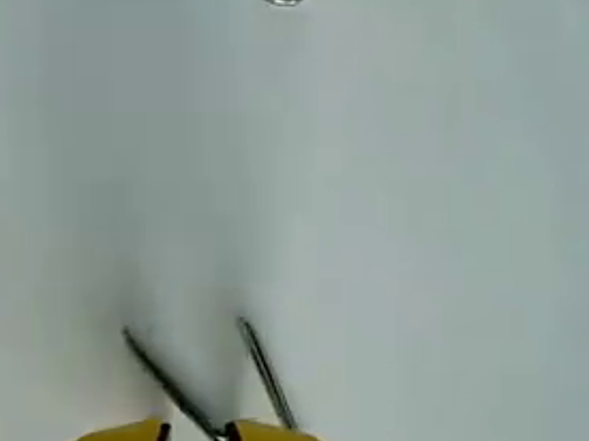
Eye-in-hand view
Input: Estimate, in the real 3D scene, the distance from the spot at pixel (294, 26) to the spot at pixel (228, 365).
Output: 12.7 cm
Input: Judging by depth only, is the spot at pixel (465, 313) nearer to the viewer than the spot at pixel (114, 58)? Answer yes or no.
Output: No
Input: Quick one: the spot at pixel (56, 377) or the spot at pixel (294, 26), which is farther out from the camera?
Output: The spot at pixel (294, 26)
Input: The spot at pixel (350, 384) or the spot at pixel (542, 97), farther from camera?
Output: The spot at pixel (542, 97)
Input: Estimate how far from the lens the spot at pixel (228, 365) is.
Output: 12.8 cm
